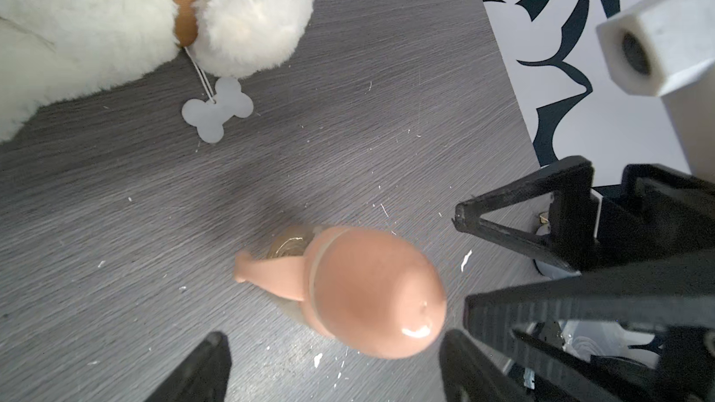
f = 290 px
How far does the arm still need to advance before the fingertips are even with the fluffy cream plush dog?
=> about 0.091 m
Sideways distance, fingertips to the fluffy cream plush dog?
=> left by 0.135 m
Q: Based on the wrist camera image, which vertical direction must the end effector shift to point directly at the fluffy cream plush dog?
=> up
